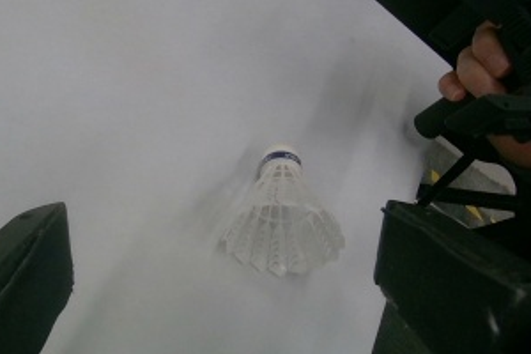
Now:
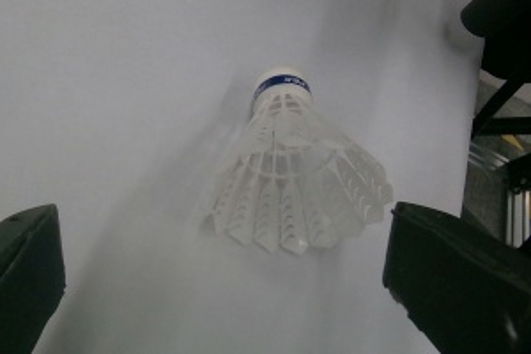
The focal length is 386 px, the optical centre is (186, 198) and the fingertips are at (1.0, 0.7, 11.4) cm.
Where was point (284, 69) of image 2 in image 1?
[285, 147]
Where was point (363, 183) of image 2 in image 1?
[328, 233]
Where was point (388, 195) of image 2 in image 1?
[342, 244]
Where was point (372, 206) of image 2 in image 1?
[331, 249]
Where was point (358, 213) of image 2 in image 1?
[322, 252]
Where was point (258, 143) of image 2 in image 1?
[264, 200]
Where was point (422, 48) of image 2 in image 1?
[385, 137]
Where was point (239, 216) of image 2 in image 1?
[242, 244]
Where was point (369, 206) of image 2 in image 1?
[329, 249]
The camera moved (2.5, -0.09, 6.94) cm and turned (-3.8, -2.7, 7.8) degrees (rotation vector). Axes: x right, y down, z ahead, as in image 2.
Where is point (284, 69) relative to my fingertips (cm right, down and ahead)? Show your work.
Same point in image 1: (285, 147)
Lens distortion: small
Without the rotation = (285, 147) rotated by (3.8, 2.7, -7.8) degrees = (296, 105)
Parallax in y = 105 − 69 = 36 px
Pixels from centre = 105 − 198 = -93 px
Depth = (focal length × move down − pixels from centre × move ahead) / parallax = (386 × (-0.09) − (-93) × 6.94) / 36 = (-34.74 − (-645.42)) / 36 = 610.68 / 36 = 17.0 cm
Right of the camera = (x − centre x) × depth / focal length = (284 − 186) × 17.0 / 386 = 4.3 cm
Down from the camera = (y − centre y) × depth / focal length = (69 − 198) × 17.0 / 386 = -5.7 cm
Offset = (right, down, depth) − fingertips = (4.3, -5.7, 17.0) − (1.0, 0.7, 11.4) = (3.3, -6.4, 5.6) cm
Would the fingertips close on that exact spot? no
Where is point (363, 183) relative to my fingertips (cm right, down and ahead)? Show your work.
Same point in image 1: (328, 233)
Lens distortion: small
Without the rotation = (328, 233) rotated by (3.8, 2.7, -7.8) degrees = (350, 187)
Parallax in x = 350 − 363 = -13 px
Pixels from centre = 350 − 186 = 164 px
Depth = (focal length × move right − pixels from centre × move ahead) / parallax = (386 × 2.5 − 164 × 6.94) / (-13) = (965 − 1138.16) / (-13) = -173.16 / (-13) = 13.3 cm
Right of the camera = (x − centre x) × depth / focal length = (363 − 186) × 13.3 / 386 = 6.1 cm
Down from the camera = (y − centre y) × depth / focal length = (183 − 198) × 13.3 / 386 = -0.5 cm
Offset = (right, down, depth) − fingertips = (6.1, -0.5, 13.3) − (1.0, 0.7, 11.4) = (5.1, -1.2, 1.9) cm
Would the fingertips close on that exact spot? no
